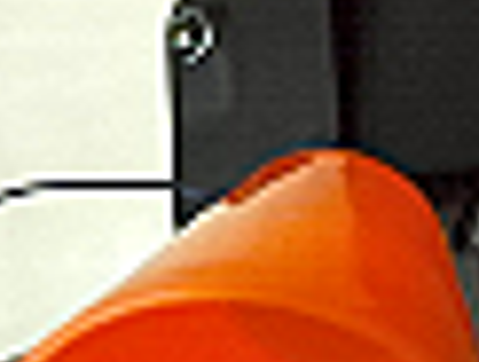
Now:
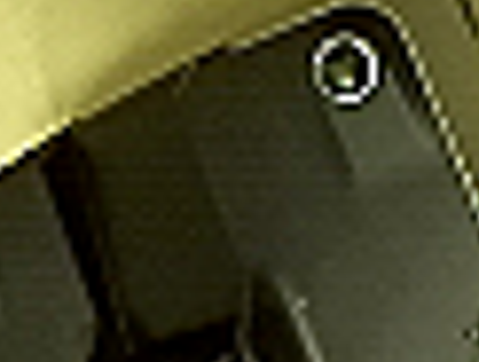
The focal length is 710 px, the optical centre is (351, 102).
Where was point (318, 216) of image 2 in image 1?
out of view
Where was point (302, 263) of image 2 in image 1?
out of view
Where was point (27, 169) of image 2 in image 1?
out of view
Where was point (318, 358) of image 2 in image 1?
out of view
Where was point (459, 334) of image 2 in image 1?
out of view
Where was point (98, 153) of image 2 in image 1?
out of view
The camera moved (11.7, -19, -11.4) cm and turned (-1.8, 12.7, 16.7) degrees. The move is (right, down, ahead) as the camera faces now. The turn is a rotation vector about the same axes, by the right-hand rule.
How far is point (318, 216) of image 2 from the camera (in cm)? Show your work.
Match in image 1: out of view, so can't triangulate
Depth ≈ 59.2 cm
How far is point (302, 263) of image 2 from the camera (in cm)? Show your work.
Match in image 1: out of view, so can't triangulate
Depth ≈ 60.2 cm
